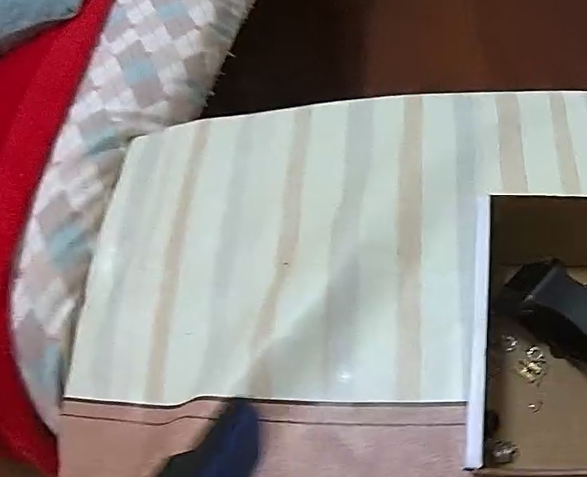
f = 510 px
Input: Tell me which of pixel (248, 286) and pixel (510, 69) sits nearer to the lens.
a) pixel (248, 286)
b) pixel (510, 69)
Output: a
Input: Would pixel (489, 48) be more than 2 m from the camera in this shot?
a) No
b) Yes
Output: a
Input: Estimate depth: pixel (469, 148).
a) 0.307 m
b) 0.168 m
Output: a
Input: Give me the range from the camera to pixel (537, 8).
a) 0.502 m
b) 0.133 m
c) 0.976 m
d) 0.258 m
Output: c
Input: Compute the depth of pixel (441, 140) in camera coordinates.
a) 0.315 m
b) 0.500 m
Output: a
